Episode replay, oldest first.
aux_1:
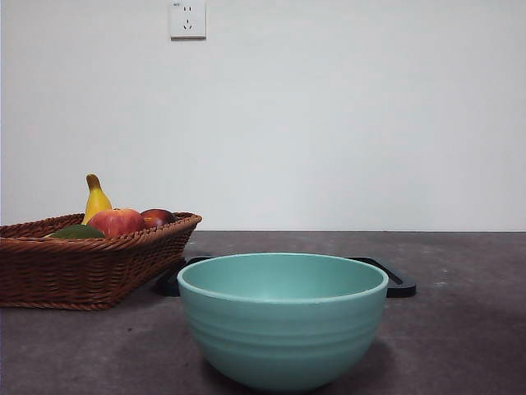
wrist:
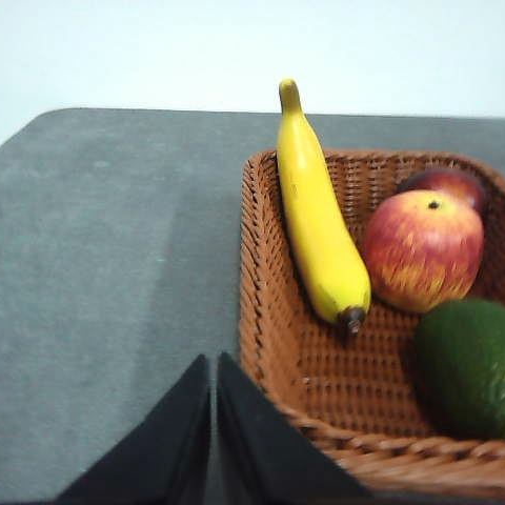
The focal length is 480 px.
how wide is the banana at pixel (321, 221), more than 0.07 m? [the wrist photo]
no
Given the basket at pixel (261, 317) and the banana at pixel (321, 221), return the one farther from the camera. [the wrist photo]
the banana
